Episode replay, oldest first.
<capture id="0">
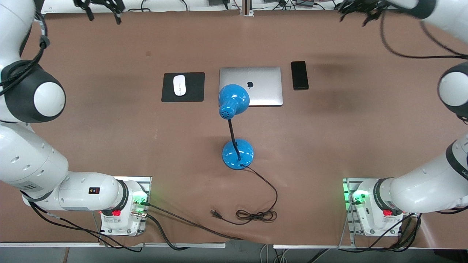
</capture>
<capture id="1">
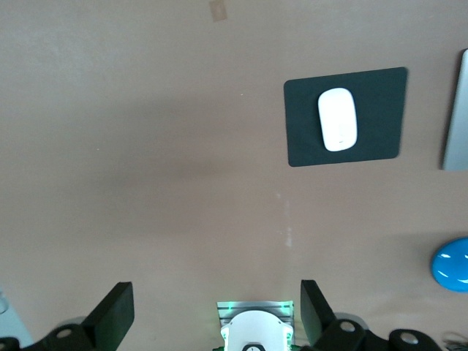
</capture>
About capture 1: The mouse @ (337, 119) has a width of 6.1 cm.
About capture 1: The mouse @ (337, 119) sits 49.8 cm from the camera.
